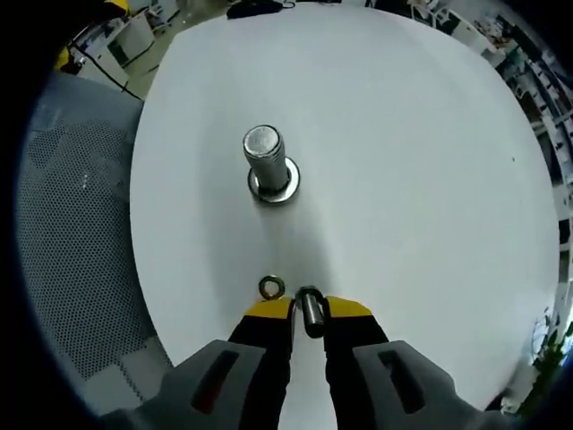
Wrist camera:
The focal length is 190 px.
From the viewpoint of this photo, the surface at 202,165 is 0.143 m away.
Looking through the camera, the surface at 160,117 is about 0.153 m away.
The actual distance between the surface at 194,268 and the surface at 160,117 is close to 0.174 m.
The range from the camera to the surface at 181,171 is 0.142 m.
